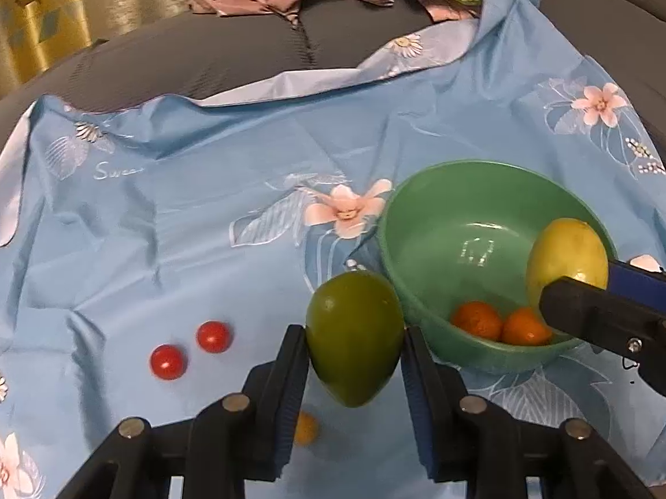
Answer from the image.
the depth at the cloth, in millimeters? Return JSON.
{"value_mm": 368}
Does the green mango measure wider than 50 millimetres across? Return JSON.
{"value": false}
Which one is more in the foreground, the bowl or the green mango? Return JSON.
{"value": "green mango"}
